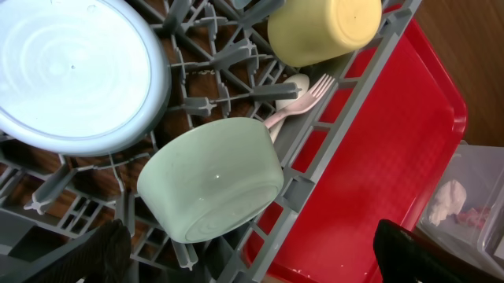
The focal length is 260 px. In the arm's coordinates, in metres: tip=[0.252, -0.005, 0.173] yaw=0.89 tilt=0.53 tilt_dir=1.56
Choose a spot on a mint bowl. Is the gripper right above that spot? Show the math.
Mint bowl: at (213, 185)
Spot straight below the gripper: (199, 179)
Gap right in the picture ≈ 0.007 m
Gap up in the picture ≈ -0.004 m
Picture right, in the arm's axes = (cos(yaw), sin(yaw)) = (cos(0.89), sin(0.89)) = (0.629, 0.777)
Picture up, in the arm's axes = (-sin(yaw), cos(yaw)) = (-0.777, 0.629)
Move = gap right · picture right + gap up · picture up = 0.007 · (0.629, 0.777) + (-0.004) · (-0.777, 0.629) = (0.008, 0.003) m
New position = tip + move = (0.252, -0.005) + (0.008, 0.003) = (0.260, -0.002) m
Distance to move = √(0.008² + 0.003²) = 0.009 m
Lined up (within 0.02 m)? 0.009 < 0.02, so yes
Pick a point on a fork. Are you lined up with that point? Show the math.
Fork: at (316, 90)
Spot straight below the gripper: (199, 179)
Gap right in the picture ≈ 0.130 m
Gap up in the picture ≈ 0.065 m
Picture right, in the arm's axes = (cos(yaw), sin(yaw)) = (cos(0.89), sin(0.89)) = (0.629, 0.777)
Picture up, in the arm's axes = (-sin(yaw), cos(yaw)) = (-0.777, 0.629)
Move = gap right · picture right + gap up · picture up = 0.130 · (0.629, 0.777) + 0.065 · (-0.777, 0.629) = (0.031, 0.142) m
New position = tip + move = (0.252, -0.005) + (0.031, 0.142) = (0.283, 0.137) m
Distance to move = √(0.031² + 0.142²) = 0.145 m
Lined up (within 0.02 m)? 0.145 ≥ 0.02, so no
